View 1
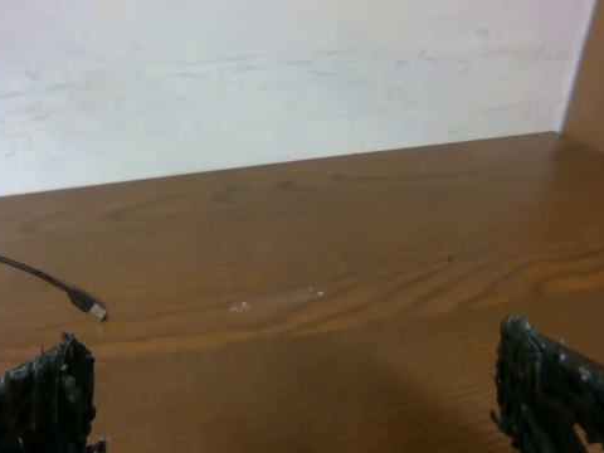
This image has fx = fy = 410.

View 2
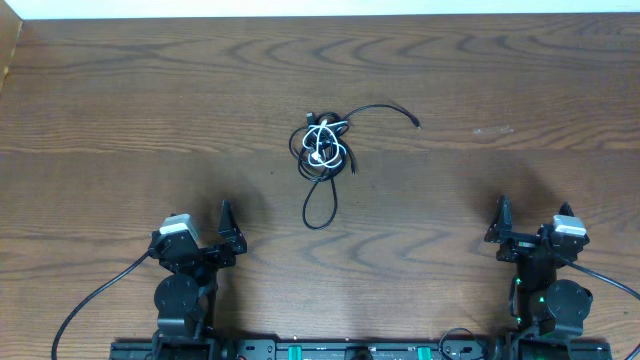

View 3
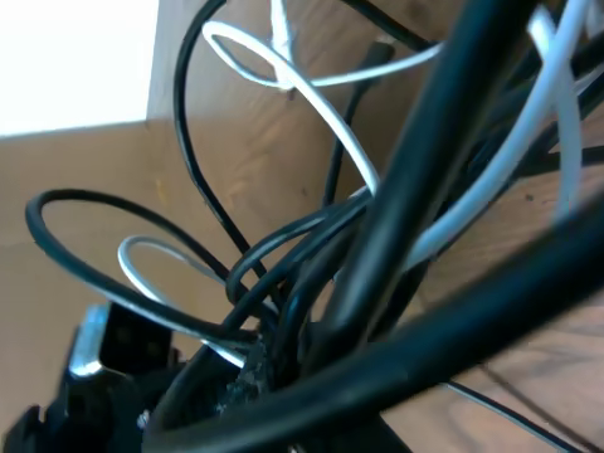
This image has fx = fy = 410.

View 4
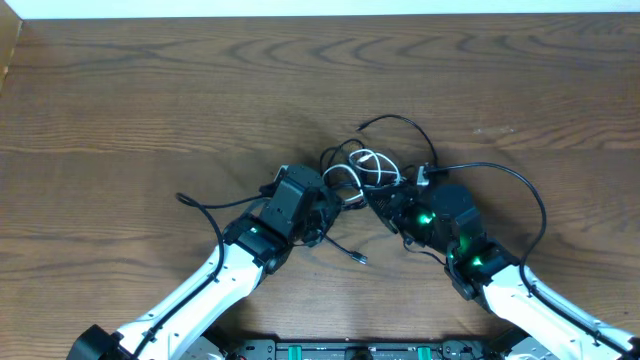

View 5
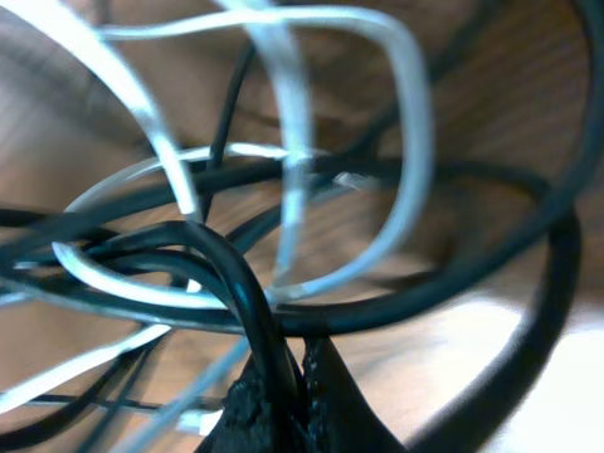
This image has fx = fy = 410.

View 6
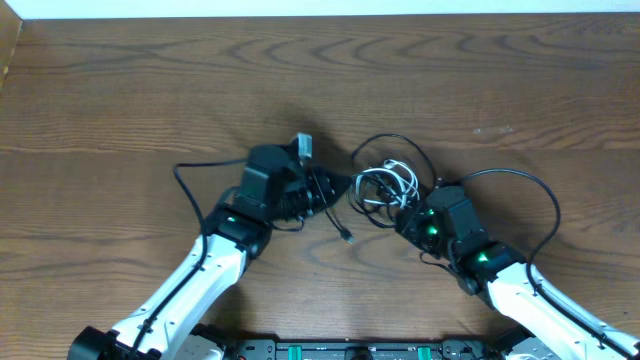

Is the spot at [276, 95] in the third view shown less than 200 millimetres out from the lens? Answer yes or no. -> No
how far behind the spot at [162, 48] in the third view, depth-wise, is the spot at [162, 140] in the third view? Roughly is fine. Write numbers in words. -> One hundred forty-eight millimetres
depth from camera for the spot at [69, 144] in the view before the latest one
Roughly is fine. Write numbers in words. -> Two hundred thirty-three millimetres
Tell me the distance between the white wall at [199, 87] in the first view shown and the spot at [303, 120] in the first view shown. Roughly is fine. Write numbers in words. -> One hundred fifty-three millimetres
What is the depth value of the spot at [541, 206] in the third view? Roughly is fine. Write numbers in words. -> One hundred sixty millimetres
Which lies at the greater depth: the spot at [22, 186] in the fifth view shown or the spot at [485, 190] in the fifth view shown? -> The spot at [22, 186] in the fifth view shown
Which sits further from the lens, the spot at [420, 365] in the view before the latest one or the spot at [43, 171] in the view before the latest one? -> The spot at [43, 171] in the view before the latest one
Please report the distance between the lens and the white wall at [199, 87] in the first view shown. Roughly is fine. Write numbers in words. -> Five hundred forty millimetres
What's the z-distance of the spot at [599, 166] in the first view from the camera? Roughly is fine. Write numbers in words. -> Five hundred fifty-six millimetres
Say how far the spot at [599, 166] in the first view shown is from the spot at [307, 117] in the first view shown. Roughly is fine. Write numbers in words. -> Three hundred ninety-seven millimetres
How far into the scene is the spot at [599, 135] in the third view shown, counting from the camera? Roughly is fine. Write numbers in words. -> One hundred thirty-nine millimetres
